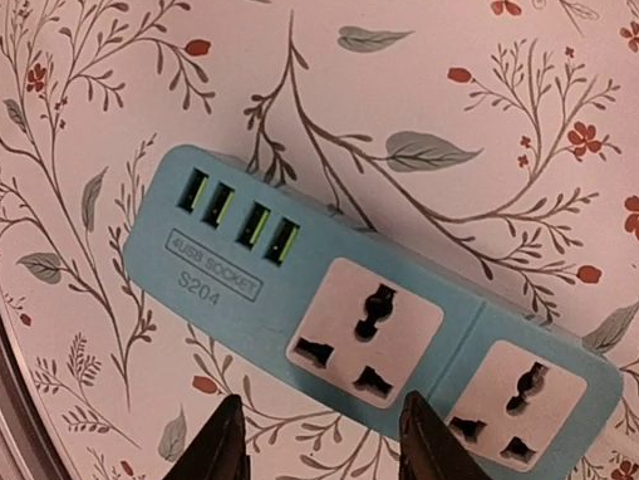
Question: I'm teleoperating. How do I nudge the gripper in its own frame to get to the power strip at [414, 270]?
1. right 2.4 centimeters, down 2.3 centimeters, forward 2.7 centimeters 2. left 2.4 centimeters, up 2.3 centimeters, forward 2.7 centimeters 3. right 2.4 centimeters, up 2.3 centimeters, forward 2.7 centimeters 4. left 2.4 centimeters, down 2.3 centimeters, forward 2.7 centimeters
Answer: 3

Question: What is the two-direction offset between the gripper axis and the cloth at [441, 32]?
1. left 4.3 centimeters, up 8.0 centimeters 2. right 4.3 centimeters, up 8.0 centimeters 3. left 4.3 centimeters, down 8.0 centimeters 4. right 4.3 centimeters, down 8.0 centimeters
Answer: 2

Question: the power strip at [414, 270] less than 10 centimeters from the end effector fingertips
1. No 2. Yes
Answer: 2

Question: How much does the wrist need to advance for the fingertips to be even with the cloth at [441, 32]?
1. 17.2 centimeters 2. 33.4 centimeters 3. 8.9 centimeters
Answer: 3

